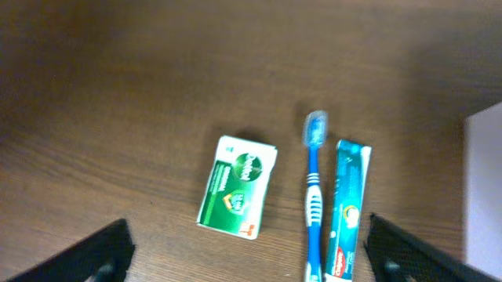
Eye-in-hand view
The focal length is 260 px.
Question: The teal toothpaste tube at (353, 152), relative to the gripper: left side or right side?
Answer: right

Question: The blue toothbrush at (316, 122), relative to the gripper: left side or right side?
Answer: right

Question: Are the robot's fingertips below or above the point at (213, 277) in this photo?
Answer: above

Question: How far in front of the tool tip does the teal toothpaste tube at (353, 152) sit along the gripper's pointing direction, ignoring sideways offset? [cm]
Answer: 14.7 cm

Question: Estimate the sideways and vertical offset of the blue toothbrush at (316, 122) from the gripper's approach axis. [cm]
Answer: right 6.6 cm / down 2.3 cm

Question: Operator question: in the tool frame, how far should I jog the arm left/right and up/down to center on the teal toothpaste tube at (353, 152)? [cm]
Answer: right 10.0 cm / down 4.6 cm

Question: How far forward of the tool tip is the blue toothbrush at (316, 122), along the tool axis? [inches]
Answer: 6.6 in

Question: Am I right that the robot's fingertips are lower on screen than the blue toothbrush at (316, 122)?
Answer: yes

